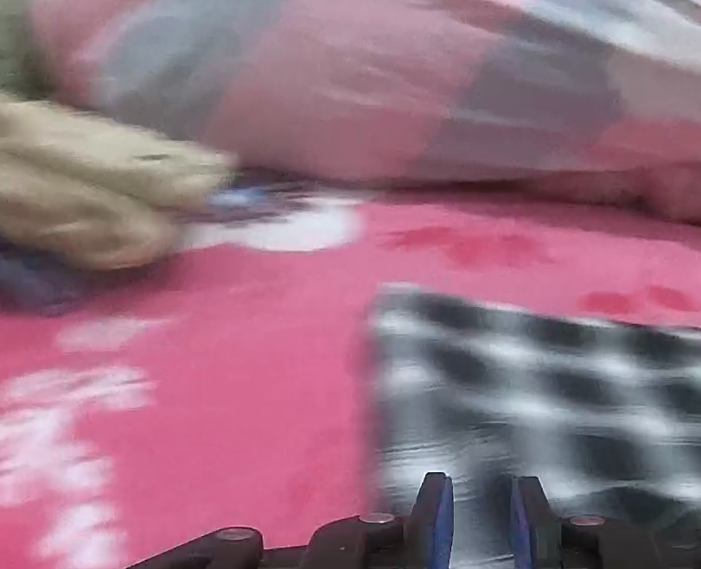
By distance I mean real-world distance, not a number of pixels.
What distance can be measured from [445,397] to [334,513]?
7.9cm

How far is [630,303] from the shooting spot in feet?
1.49

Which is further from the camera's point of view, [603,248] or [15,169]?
[603,248]

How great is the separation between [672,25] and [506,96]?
170 millimetres

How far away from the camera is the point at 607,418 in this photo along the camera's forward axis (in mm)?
286

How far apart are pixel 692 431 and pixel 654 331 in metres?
0.10

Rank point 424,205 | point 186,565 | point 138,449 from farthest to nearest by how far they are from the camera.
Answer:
point 424,205 → point 138,449 → point 186,565

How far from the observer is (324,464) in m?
0.25

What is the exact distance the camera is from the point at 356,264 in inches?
17.68

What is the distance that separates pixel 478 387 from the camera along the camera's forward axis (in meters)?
0.29

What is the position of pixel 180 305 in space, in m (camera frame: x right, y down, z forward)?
(-0.097, 0.010, 0.359)

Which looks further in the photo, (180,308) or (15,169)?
(180,308)

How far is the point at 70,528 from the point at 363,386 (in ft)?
0.51

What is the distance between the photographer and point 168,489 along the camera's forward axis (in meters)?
0.22

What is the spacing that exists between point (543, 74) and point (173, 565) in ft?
1.70

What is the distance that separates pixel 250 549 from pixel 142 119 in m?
0.53

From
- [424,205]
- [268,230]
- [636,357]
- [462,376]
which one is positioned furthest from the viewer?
[424,205]

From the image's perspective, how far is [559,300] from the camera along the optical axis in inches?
17.45

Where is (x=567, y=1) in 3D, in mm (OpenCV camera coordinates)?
(174, -247, 496)

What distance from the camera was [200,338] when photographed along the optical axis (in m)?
0.33

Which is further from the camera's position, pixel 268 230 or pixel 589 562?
pixel 268 230

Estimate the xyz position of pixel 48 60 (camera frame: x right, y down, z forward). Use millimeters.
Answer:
(-350, -252, 646)

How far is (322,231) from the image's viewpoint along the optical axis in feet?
1.64
